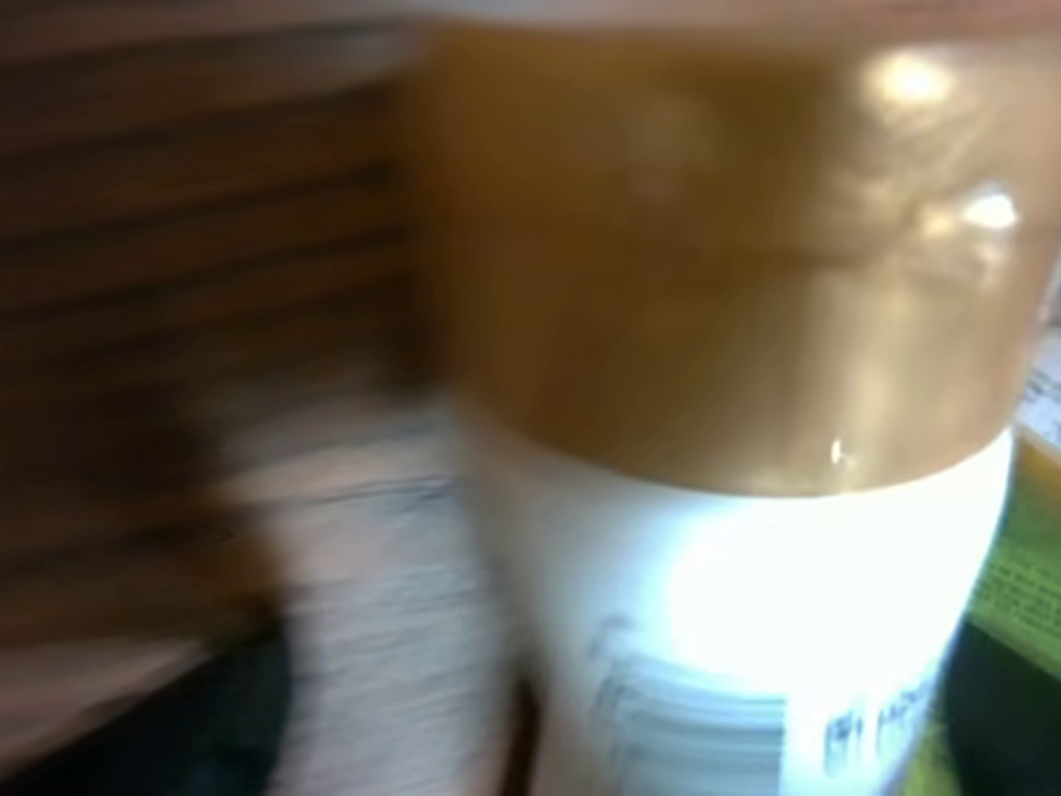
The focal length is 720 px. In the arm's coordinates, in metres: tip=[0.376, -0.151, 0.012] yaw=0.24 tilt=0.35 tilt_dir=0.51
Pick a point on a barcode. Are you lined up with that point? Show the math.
Barcode: at (697, 732)
Going straight down, the gripper lands at: (596, 654)
Error right in the picture ≈ 0.006 m
Error up in the picture ≈ 0.001 m
Picture right, in the arm's axes = (cos(yaw), sin(yaw)) = (cos(0.24), sin(0.24)) = (0.971, 0.238)
Picture up, in the arm's axes = (-sin(yaw), cos(yaw)) = (-0.238, 0.971)
Move = error right × picture right + error up × picture up = 0.006 × (0.971, 0.238) + 0.001 × (-0.238, 0.971) = (0.006, 0.002) m
Target = tip + move = (0.376, -0.151) + (0.006, 0.002) = (0.382, -0.149) m
Length of the move = √(0.006² + 0.002²) = 0.006 m
Lined up (within 0.02 m)? 0.006 < 0.02, so yes
